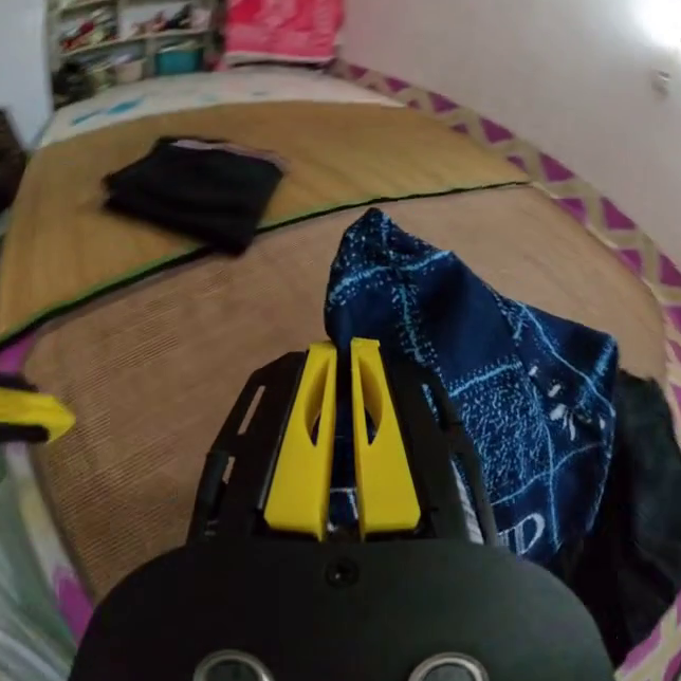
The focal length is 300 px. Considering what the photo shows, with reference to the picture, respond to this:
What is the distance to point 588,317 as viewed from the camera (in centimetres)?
63.3

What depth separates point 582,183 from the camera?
3.984 ft

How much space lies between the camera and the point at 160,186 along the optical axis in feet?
1.552

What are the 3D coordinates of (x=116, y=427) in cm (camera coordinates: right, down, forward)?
(-24.9, 9.6, 27.0)

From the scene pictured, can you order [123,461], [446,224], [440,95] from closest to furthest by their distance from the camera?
[123,461] < [446,224] < [440,95]

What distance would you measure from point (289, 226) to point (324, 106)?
123.3 cm

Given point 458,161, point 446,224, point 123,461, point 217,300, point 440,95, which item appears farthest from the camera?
point 440,95

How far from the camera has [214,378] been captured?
33.6 cm

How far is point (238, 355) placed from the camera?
14.25 inches

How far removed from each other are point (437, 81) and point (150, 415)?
8.090 ft

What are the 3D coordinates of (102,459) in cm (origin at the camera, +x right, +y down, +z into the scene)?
(-25.7, 12.6, 24.5)

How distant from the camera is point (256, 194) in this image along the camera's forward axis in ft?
1.722

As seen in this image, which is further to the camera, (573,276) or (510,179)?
(510,179)

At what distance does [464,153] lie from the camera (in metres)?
1.237

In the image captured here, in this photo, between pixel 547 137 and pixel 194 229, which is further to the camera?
pixel 547 137

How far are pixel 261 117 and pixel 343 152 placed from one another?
454 mm

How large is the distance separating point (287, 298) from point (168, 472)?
0.920 ft

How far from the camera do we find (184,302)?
15.41 inches

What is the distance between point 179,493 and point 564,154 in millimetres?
2132

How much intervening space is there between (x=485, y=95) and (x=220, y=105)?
1.601 metres

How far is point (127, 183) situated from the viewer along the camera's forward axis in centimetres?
46.7

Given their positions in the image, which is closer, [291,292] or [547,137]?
[291,292]

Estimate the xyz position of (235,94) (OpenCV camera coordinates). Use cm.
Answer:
(-57.7, -132.4, 123.6)
